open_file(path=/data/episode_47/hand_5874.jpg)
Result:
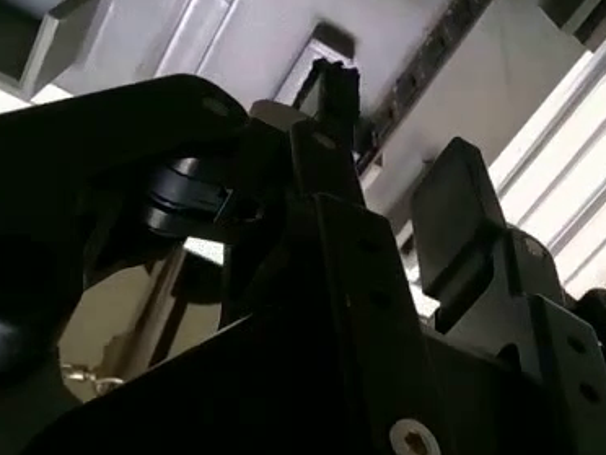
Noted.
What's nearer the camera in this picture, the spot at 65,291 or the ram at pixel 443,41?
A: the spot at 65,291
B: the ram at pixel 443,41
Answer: A
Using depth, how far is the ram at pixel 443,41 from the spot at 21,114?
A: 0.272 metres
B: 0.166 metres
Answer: B
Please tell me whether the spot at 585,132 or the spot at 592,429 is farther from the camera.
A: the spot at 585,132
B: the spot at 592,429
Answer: A
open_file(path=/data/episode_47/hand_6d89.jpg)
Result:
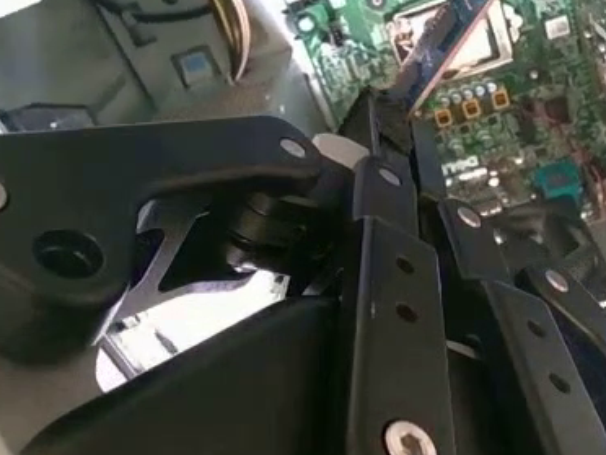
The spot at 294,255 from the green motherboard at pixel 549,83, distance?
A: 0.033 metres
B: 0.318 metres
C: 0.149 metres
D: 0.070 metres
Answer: B
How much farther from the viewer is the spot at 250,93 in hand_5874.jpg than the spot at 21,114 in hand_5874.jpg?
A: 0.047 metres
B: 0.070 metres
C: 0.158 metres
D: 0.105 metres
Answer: C
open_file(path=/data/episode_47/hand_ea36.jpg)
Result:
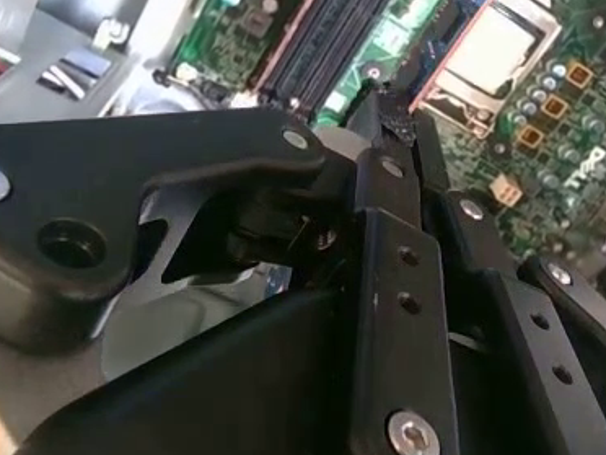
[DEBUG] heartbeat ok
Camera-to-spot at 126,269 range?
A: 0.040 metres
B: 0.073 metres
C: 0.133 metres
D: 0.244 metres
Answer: B
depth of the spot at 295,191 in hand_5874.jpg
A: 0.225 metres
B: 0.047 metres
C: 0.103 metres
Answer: C
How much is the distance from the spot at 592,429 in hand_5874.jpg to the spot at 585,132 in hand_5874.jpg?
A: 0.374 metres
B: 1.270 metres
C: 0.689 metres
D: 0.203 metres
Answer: D
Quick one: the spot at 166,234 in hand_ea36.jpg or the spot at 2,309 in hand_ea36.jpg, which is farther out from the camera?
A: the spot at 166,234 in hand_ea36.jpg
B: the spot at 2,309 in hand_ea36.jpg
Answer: A
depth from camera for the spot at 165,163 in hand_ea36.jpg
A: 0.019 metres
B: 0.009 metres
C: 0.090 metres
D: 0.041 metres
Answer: C
